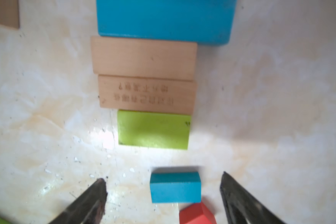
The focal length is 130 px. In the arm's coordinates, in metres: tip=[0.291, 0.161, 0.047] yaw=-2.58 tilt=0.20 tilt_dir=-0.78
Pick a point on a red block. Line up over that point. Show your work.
Red block: at (197, 218)
Where the gripper would land: (166, 154)
Offset right in the picture ≈ 0.035 m
Offset up in the picture ≈ -0.063 m
Picture right, in the arm's axes = (cos(yaw), sin(yaw)) = (cos(-2.58), sin(-2.58)) = (-0.846, -0.533)
Picture up, in the arm's axes = (-sin(yaw), cos(yaw)) = (0.533, -0.846)
Move = offset right × picture right + offset up × picture up = 0.035 × (-0.846, -0.533) + (-0.063) × (0.533, -0.846) = (-0.063, 0.035) m
Goal = tip + move = (0.291, 0.161) + (-0.063, 0.035) = (0.228, 0.196) m
Length of the move = √((-0.063)² + 0.035²) = 0.072 m
Lined up before the move (within 0.02 m)? 0.072 ≥ 0.02, so no
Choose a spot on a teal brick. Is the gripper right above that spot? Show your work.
Teal brick: at (175, 187)
Where the gripper would land: (166, 154)
Offset right in the picture ≈ 0.010 m
Offset up in the picture ≈ -0.026 m
Picture right, in the arm's axes = (cos(yaw), sin(yaw)) = (cos(-2.58), sin(-2.58)) = (-0.846, -0.533)
Picture up, in the arm's axes = (-sin(yaw), cos(yaw)) = (0.533, -0.846)
Move = offset right × picture right + offset up × picture up = 0.010 × (-0.846, -0.533) + (-0.026) × (0.533, -0.846) = (-0.022, 0.017) m
Goal = tip + move = (0.291, 0.161) + (-0.022, 0.017) = (0.269, 0.178) m
Length of the move = √((-0.022)² + 0.017²) = 0.028 m
Lined up (within 0.02 m)? 0.028 ≥ 0.02, so no
